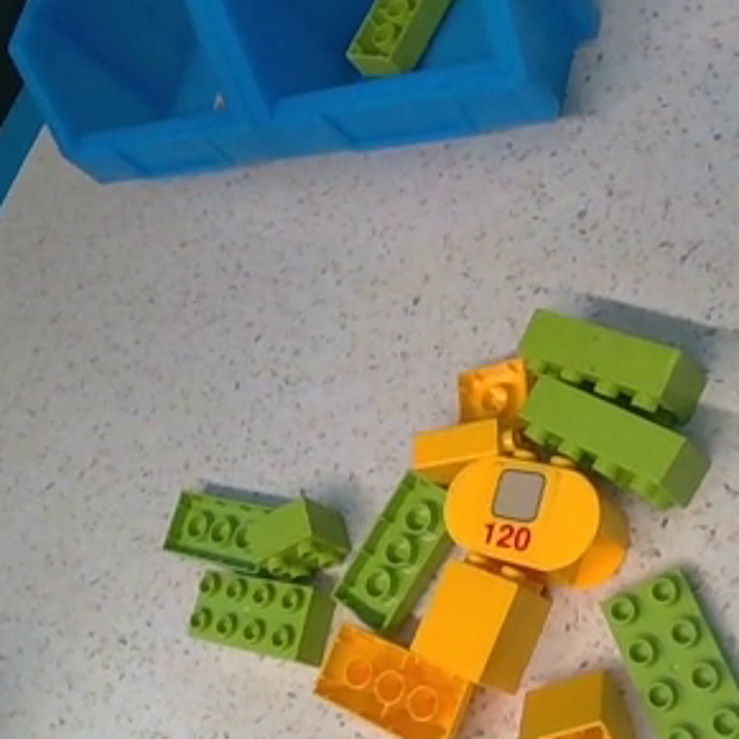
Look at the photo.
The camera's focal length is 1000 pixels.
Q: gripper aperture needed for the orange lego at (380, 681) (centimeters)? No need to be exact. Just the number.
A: 3
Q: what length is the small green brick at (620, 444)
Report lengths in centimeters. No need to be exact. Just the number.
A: 7
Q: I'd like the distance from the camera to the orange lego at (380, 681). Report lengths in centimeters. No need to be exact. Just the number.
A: 39
